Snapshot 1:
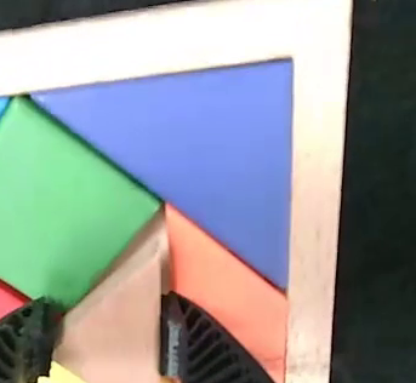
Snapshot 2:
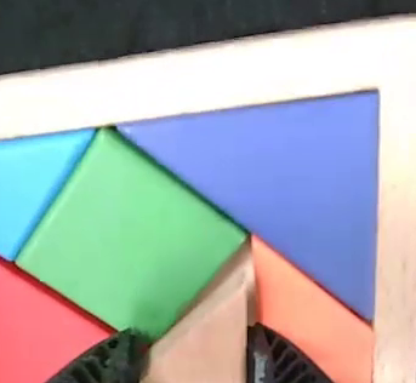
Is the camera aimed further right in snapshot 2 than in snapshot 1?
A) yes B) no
B)
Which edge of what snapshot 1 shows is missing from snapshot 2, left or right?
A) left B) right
B)
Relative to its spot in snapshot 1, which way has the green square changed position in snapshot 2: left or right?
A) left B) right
B)
